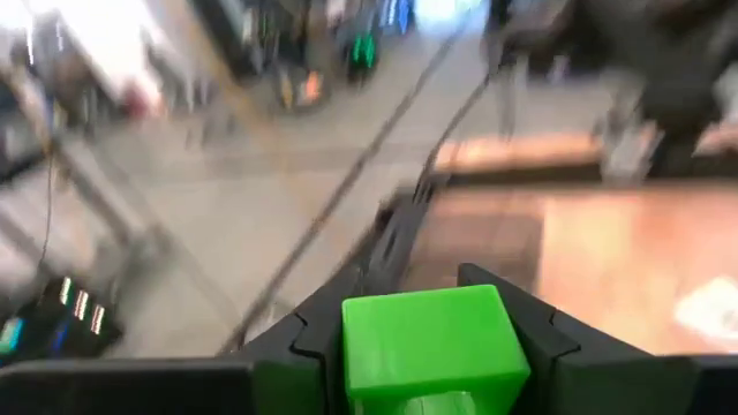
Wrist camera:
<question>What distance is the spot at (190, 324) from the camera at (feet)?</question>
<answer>6.3 feet.</answer>
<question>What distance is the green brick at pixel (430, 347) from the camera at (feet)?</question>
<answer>0.2 feet.</answer>
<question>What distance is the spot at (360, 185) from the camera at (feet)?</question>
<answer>8.4 feet.</answer>
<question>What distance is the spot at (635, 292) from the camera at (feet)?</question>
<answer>1.3 feet.</answer>
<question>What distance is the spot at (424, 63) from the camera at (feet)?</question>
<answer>13.8 feet.</answer>
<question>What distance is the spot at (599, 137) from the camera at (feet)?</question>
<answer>2.1 feet.</answer>
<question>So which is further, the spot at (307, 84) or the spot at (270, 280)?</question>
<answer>The spot at (307, 84).</answer>
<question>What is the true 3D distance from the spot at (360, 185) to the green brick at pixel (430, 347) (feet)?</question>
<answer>8.2 feet.</answer>
